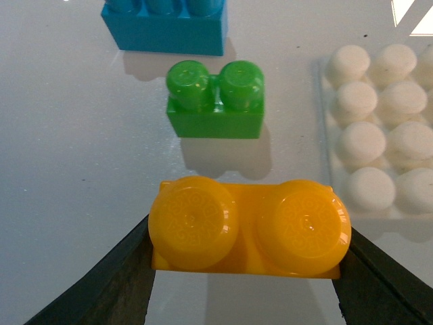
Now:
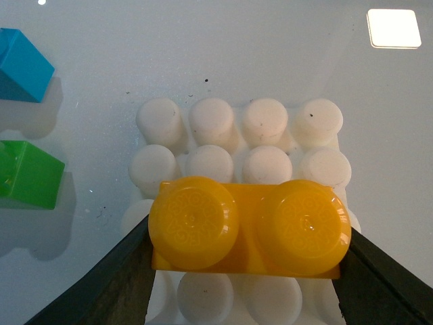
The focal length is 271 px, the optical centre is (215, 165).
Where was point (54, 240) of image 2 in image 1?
[259, 165]
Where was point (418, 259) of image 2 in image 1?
out of view
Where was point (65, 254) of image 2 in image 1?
[272, 176]
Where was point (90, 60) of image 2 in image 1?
[256, 21]
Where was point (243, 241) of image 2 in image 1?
moved
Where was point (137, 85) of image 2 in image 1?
[303, 42]
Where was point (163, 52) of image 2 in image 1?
[320, 14]
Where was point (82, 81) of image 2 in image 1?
[253, 38]
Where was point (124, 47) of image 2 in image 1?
[283, 10]
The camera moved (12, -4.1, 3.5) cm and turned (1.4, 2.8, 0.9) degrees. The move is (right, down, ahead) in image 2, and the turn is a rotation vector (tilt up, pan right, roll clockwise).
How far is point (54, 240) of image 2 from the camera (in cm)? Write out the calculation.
Same point in image 1: (259, 165)
Lens distortion: small
With the camera's turn undone = (259, 165) rotated by (-1.4, -2.8, -0.9) degrees = (246, 171)
Parallax in x = 246 - 54 = 192 px
Pixels from centre = 246 - 215 = 31 px
Depth = (focal length · move right - pixels from centre · move ahead) / parallax = (271 · 12 - 31 · 3.5) / 192 = (3252 - 108.5) / 192 = 3143.5 / 192 = 16.4 cm
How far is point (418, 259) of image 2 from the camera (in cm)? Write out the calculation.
Same point in image 1: out of view, so can't triangulate
Estimated depth ≈ 15.1 cm
